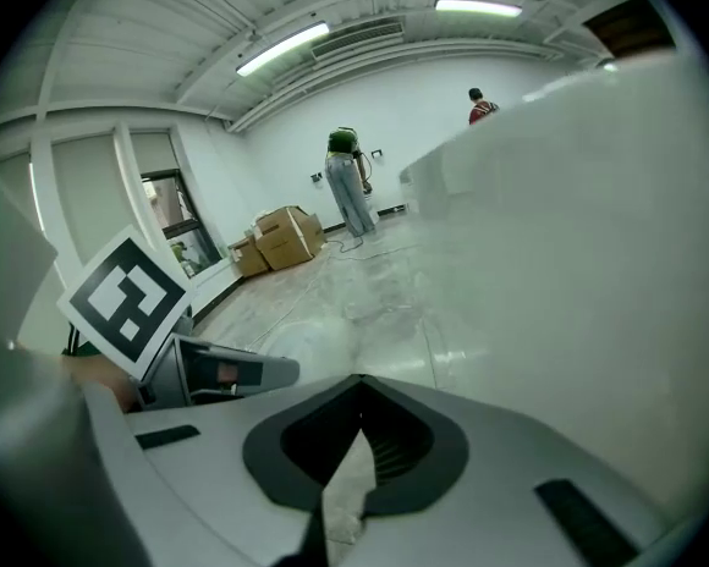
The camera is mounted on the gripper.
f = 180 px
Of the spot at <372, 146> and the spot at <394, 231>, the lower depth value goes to the spot at <394, 231>.
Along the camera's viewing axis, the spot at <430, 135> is 234 centimeters out.
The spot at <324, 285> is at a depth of 135 centimeters.
